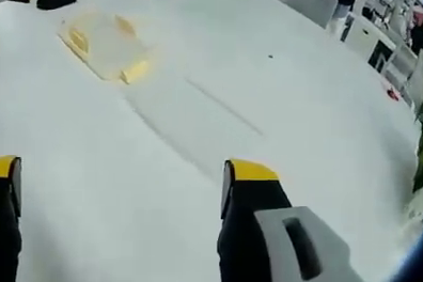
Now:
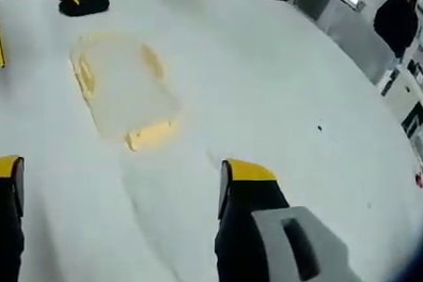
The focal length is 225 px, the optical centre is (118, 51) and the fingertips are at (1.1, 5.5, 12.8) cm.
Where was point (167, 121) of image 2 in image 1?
[148, 61]
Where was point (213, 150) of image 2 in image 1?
[190, 77]
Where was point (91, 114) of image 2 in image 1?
[88, 67]
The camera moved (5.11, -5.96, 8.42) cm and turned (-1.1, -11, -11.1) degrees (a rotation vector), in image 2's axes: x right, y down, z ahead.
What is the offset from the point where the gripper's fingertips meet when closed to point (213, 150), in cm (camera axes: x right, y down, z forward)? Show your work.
Match in image 1: (190, 77)
Lens distortion: too large to triangulate
Estimated depth ≈ 23.2 cm
Right of the camera ≈ 11.2 cm
Down from the camera ≈ 11.6 cm
Offset = (right, down, depth) − fingertips = (11.2, 11.6, 23.2) − (1.1, 5.5, 12.8) = (10.1, 6.1, 10.4) cm
Between the fingers? no
